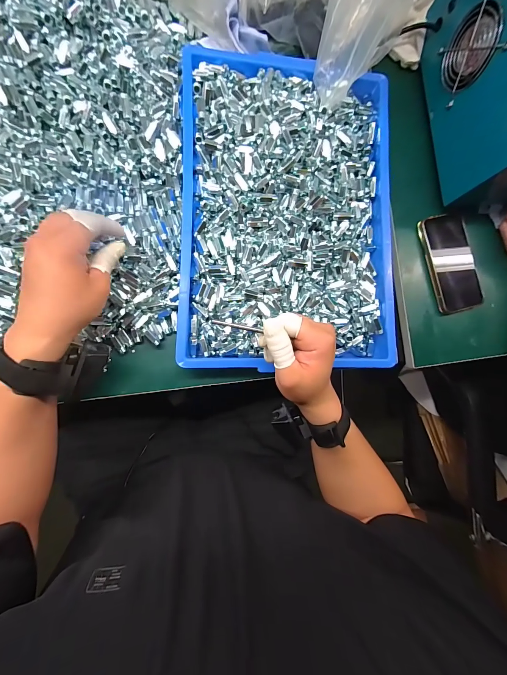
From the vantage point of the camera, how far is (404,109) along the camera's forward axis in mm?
462

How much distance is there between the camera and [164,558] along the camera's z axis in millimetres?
222

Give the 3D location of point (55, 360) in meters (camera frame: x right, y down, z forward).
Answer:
(-0.191, 0.022, 0.281)

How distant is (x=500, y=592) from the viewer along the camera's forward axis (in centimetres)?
102.8

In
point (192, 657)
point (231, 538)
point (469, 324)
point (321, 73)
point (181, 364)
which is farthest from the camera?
point (469, 324)

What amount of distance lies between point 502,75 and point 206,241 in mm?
417

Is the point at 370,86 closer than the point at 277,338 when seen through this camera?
No

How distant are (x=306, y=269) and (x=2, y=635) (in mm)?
413

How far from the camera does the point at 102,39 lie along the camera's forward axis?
0.38 meters

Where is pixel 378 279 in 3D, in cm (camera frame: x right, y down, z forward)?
(17.6, -8.2, 41.2)

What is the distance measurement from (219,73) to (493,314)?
1.801 ft

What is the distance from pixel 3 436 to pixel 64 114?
1.332ft

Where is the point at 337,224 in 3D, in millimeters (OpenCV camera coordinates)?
(117, -158, 406)

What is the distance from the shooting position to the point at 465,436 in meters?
0.62

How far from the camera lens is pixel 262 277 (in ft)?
1.28

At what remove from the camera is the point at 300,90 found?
408 mm

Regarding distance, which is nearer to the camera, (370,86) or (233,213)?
(233,213)

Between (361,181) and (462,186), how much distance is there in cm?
15.5

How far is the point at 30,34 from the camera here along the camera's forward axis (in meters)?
0.38

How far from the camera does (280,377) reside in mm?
296

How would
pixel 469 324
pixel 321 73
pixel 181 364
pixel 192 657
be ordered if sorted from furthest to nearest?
pixel 469 324
pixel 321 73
pixel 181 364
pixel 192 657

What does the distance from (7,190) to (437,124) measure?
609 millimetres

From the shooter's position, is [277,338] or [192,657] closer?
[192,657]
